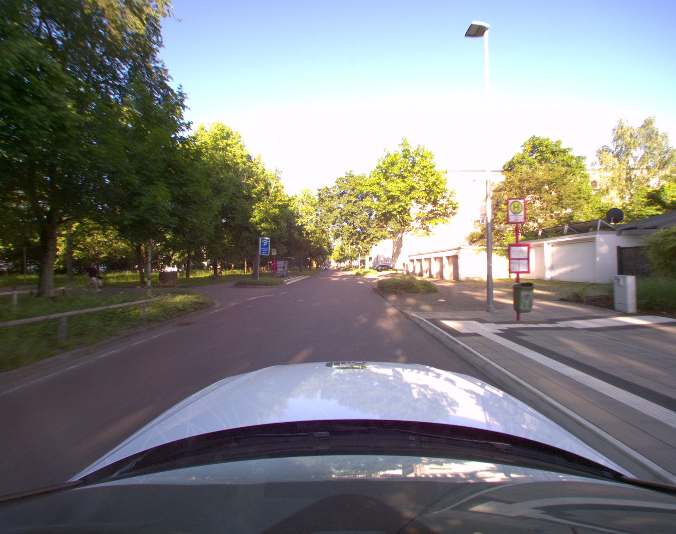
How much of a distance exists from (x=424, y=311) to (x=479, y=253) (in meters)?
12.4

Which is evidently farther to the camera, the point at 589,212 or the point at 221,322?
the point at 589,212

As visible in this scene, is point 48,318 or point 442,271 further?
point 442,271

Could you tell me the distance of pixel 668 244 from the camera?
26.8ft

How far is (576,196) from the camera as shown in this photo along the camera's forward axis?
21.4 metres

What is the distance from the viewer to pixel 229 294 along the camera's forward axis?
49.3 ft

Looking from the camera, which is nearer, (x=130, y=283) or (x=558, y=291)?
(x=558, y=291)

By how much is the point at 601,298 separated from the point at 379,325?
290 inches

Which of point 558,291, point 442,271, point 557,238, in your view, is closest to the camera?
point 558,291

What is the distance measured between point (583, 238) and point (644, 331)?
10.2 m

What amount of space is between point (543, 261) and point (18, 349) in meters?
21.4

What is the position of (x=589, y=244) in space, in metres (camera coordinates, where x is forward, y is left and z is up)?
(12.77, -12.46, 1.03)

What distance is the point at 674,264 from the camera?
27.6 ft

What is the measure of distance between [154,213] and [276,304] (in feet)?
18.0

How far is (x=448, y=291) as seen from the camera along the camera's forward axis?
13.0 metres

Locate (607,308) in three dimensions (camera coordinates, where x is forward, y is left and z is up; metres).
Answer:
(7.17, -7.51, -1.19)

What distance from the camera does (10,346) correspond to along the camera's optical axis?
4563mm

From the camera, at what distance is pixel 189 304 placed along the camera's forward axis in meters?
8.81

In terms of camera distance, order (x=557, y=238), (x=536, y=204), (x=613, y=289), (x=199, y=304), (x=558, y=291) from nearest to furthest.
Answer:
(x=613, y=289), (x=199, y=304), (x=558, y=291), (x=557, y=238), (x=536, y=204)

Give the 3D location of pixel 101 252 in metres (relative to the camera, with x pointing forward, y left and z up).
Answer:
(36.55, 34.92, 1.84)

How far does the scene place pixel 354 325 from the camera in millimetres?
7008

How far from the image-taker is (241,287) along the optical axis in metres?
18.3

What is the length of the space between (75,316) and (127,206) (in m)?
4.60
